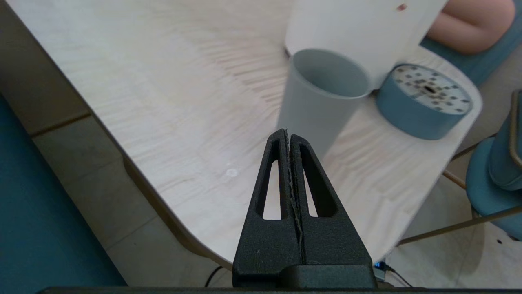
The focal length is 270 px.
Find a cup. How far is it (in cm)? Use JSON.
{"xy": [328, 84], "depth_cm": 28.9}
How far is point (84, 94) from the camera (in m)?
0.336
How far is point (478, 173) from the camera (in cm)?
96.8
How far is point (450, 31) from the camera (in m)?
1.089
